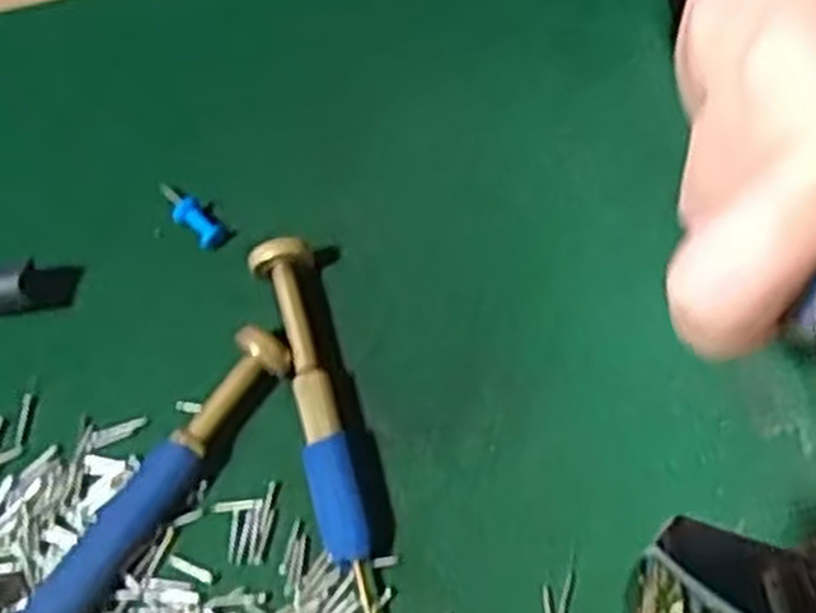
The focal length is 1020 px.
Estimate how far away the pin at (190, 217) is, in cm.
26.2
